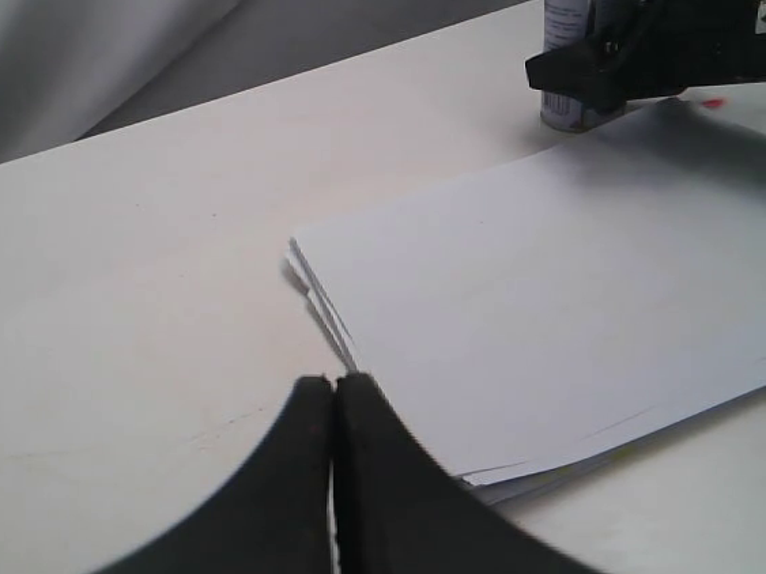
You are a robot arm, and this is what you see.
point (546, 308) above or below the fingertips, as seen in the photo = above
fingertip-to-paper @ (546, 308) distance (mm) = 260
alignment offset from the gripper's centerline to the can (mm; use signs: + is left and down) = -165, -81
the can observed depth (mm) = 443
